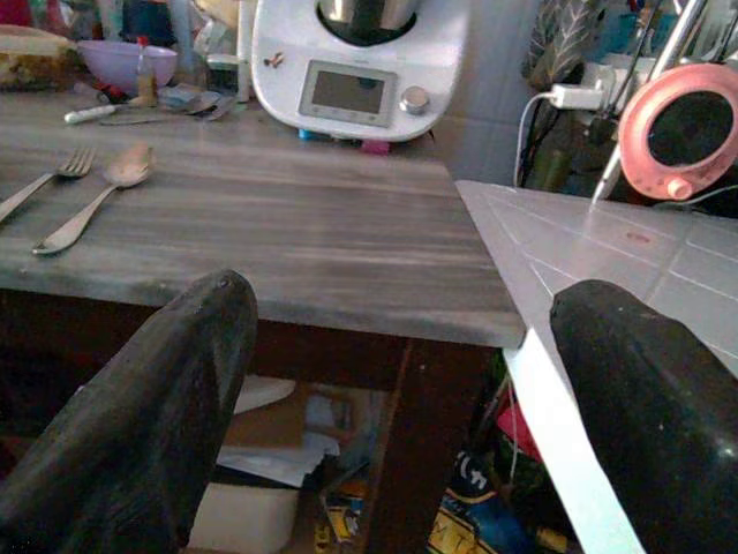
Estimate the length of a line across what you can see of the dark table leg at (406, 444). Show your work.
Physical size ≈ 6.4 cm
Edge pixels: (380, 435), (454, 460)
Size in the image = √((454 - 380)² + (460 - 435)²) = 78 px
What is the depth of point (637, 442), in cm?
7.1
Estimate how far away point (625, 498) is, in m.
0.07
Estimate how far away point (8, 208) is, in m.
0.32
